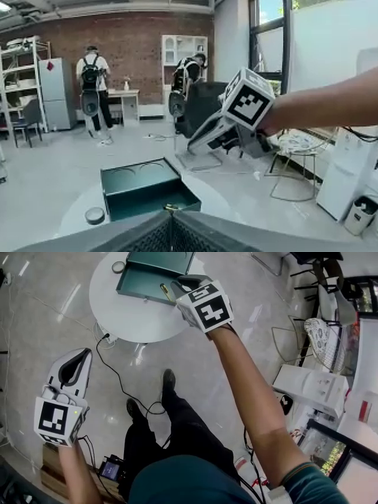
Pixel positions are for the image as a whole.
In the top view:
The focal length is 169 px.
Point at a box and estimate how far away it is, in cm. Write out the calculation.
Location: (147, 188)
Edge pixels: (103, 194), (184, 183)
Size in pixels = √((184 − 103)² + (194 − 183)²) = 82 px
Physical size ≈ 25.6 cm
Depth = focal length × physical size ÷ size in pixels = 169 × 25.6 ÷ 82 = 52.8 cm
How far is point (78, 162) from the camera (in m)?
2.218
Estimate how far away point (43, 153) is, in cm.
243.8
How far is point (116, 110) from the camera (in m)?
4.094
